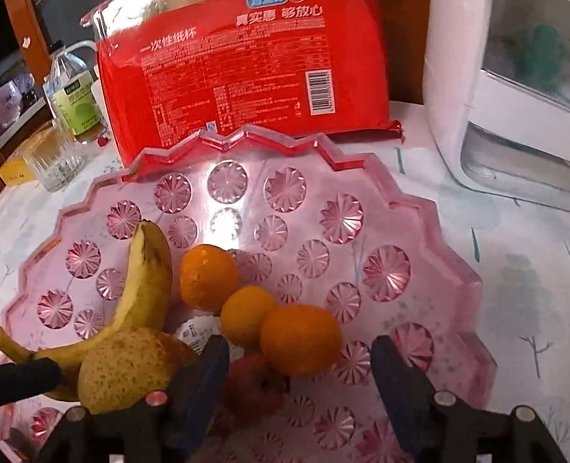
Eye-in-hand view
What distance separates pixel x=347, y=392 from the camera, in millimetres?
Looks like 122 mm.
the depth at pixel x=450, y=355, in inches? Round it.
It's 4 in away.
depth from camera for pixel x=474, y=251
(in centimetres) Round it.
Its depth is about 19 cm.
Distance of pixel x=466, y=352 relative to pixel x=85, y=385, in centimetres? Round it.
That's roughly 16 cm.
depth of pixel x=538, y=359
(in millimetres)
Pixel x=538, y=359 sits about 126 mm away.
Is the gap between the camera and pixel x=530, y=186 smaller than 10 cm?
No
